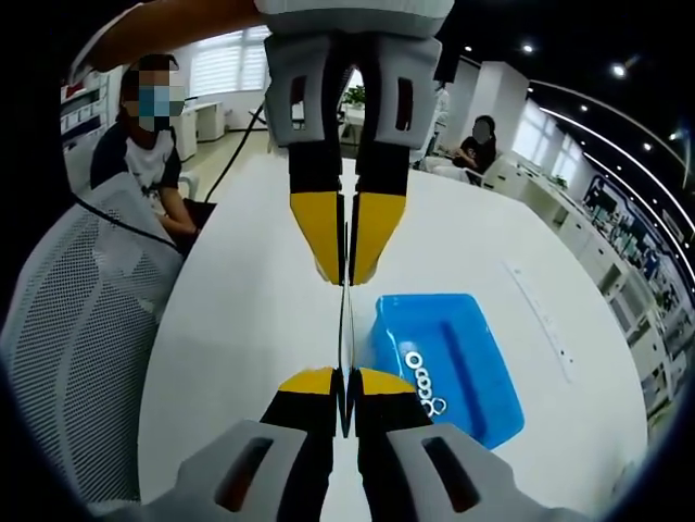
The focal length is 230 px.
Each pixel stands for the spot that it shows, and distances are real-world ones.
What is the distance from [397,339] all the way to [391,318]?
0.030 metres

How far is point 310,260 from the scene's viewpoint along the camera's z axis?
1.021ft

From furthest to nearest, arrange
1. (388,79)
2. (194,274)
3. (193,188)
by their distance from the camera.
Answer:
1. (193,188)
2. (194,274)
3. (388,79)

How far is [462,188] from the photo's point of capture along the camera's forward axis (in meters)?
0.696

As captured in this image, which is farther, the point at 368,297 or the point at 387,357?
the point at 368,297

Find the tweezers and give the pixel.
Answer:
[344,320]

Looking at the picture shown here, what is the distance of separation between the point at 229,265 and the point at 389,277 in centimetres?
21.7

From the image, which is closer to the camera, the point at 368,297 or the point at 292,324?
the point at 292,324

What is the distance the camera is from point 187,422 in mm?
130

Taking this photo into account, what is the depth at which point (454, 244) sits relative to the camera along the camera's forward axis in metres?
0.414

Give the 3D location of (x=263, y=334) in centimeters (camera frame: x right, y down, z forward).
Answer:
(-9.0, 7.0, 21.9)

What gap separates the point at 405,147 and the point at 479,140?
238.1 centimetres

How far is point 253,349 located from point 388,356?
130 mm

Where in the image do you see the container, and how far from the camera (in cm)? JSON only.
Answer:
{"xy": [467, 348], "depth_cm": 22.7}

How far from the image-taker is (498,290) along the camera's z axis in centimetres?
33.9

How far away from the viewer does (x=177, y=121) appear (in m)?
1.959

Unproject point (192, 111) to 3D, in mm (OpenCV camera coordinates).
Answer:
(-2237, -2205, 2127)

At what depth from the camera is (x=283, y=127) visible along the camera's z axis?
0.279 ft

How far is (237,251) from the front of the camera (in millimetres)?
297
